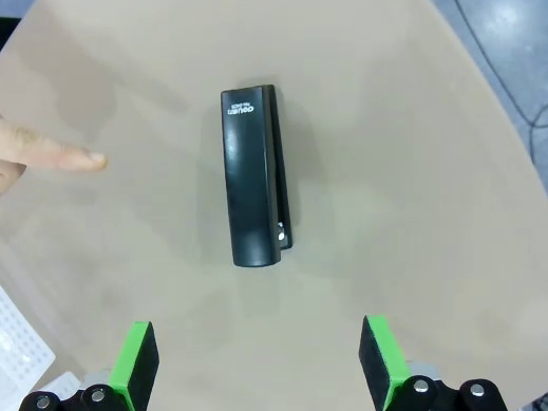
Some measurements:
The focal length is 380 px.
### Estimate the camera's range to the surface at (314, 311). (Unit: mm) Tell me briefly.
Estimated at 300 mm.

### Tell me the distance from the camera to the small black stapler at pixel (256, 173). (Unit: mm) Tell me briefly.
Roughly 227 mm from the viewpoint.

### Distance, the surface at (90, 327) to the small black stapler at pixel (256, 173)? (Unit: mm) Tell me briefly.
About 261 mm apart.

